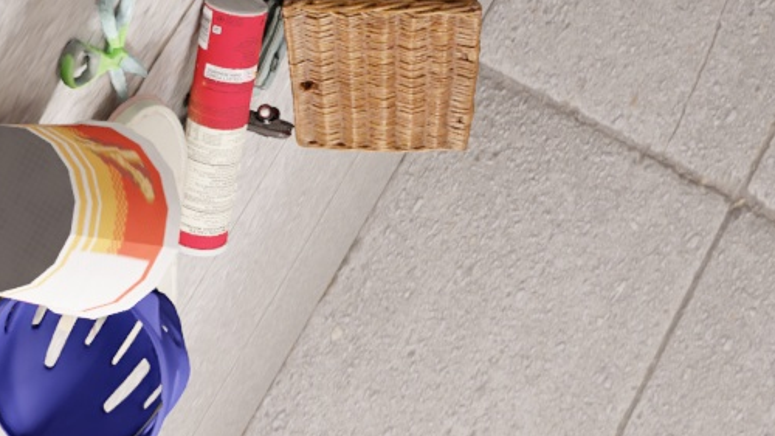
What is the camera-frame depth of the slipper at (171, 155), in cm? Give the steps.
Opposite edges: (119, 104), (177, 299)
True size across the view ≈ 15.9 cm
Apparent size = √((177 - 119)² + (299 - 104)²) = 203 px
Focal length ≈ 1420 px
Depth = focal length × true size / apparent size = 1420 × 15.9 / 203 = 111.2 cm
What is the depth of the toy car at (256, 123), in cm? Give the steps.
Opposite edges: (182, 103), (294, 128)
True size across the view ≈ 9.9 cm
Apparent size = √((294 - 182)² + (128 - 103)²) = 115 px
Depth = focal length × true size / apparent size = 1420 × 9.9 / 115 = 122.2 cm
